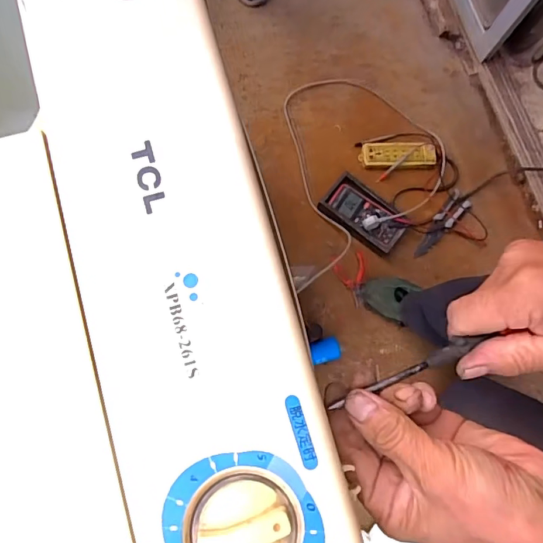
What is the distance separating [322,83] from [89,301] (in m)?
1.29

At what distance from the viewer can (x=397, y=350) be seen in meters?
1.14

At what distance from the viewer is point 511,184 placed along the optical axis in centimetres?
136.4

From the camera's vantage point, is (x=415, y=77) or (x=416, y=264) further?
(x=415, y=77)

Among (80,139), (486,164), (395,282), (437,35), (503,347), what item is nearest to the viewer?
(80,139)

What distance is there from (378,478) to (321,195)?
1.05 m

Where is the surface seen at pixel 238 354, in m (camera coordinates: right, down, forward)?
(-0.016, 0.041, 0.226)

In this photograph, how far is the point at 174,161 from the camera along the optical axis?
0.24m

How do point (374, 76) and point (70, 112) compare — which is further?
point (374, 76)

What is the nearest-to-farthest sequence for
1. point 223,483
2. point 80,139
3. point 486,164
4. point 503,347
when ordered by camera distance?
point 223,483 < point 80,139 < point 503,347 < point 486,164

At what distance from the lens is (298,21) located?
147.2cm

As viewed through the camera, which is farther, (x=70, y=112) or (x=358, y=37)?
(x=358, y=37)

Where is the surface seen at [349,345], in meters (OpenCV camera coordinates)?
(0.196, 0.186, 1.154)

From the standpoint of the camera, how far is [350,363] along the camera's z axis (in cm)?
115.5

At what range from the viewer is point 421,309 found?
0.99 m

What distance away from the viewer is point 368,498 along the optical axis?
0.897ft

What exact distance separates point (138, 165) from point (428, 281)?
106.2 centimetres

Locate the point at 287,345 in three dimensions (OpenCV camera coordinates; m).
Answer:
(0.008, 0.037, 0.229)

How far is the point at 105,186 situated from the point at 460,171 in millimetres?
1232

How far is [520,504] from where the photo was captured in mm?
230

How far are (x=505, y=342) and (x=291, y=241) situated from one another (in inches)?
35.47

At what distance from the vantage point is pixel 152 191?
236 mm

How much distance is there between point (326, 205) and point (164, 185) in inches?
38.68
